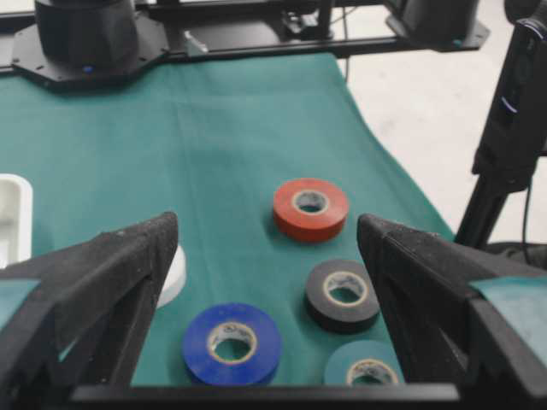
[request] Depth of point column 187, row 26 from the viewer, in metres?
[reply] 0.862 m
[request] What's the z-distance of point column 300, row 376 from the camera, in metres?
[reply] 0.412 m
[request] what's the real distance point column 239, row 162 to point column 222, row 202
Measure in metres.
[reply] 0.068 m
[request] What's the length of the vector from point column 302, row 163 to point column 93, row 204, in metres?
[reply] 0.230 m
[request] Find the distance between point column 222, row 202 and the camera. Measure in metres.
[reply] 0.557 m
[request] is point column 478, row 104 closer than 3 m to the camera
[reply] yes
